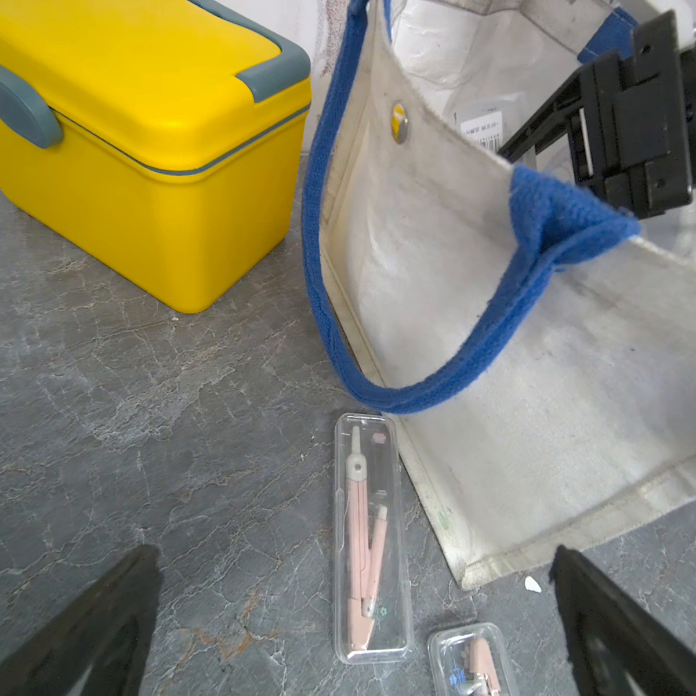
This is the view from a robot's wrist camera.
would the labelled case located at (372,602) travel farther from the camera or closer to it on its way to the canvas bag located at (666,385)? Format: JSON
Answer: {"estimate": "closer"}
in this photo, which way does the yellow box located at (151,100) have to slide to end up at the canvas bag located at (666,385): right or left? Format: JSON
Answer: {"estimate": "right"}
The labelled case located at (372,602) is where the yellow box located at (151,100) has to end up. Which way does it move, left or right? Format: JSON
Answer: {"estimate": "right"}
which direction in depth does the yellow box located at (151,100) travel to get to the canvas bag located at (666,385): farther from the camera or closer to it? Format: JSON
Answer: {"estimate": "closer"}
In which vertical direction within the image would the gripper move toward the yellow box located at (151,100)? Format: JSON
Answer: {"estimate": "up"}
